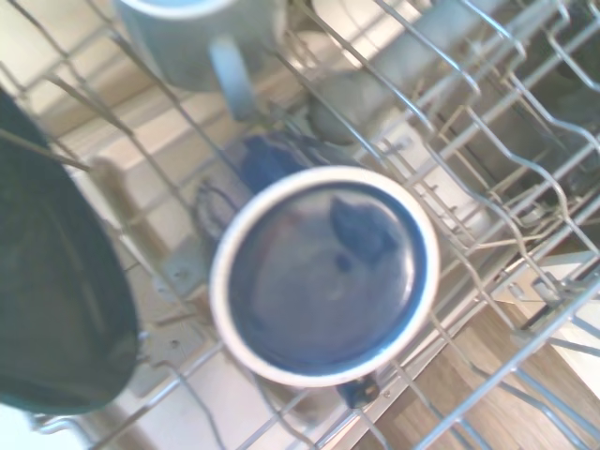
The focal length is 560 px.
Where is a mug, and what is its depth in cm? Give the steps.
Pixel: (325, 273)
Edges: (223, 340), (425, 212)
Span in pixels = √((425 - 223)² + (340 - 212)²) = 239 px
Physical span ≈ 8.3 cm
Distance from the camera = focal length · physical span / span in pixels = 560 · 8.3 / 239 = 19.4 cm
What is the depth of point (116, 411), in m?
0.51
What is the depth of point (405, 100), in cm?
30.4
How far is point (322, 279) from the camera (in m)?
0.20
